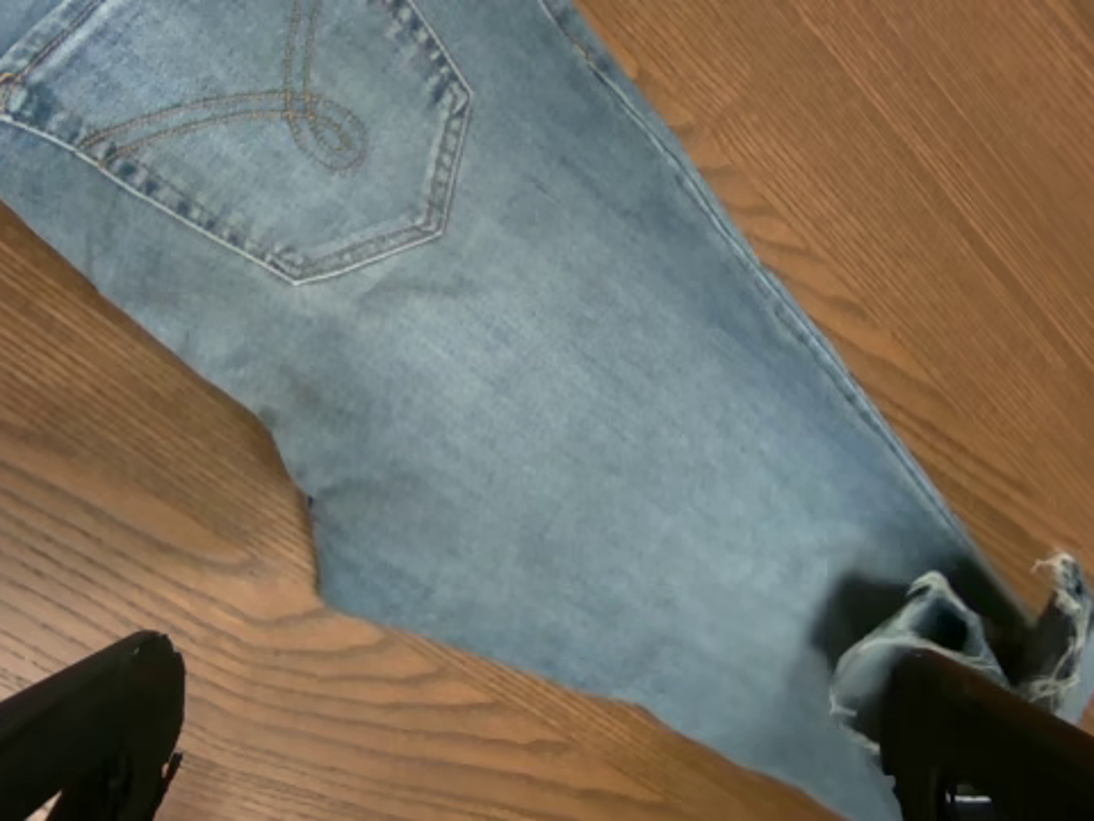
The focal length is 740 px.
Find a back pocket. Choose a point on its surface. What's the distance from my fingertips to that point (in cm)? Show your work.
Where the fingertips would meet: pixel (532, 677), depth ≈ 9.5 cm
Back pocket: pixel (270, 112), depth ≈ 29.3 cm
Ahead = object depth - fingertip depth = 29.3 - 9.5 = 19.8 cm
Right of the fingertips ≈ -10.6 cm
Down from the fingertips ≈ -15.4 cm
Distance = √(ahead² + right² + down²) = √(19.8² + (-10.6)² + (-15.4)²) = 27.2 cm
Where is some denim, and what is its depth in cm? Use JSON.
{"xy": [370, 190], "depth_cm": 31.0}
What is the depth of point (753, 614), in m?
0.402
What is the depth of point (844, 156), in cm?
40.1
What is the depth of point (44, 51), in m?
0.263
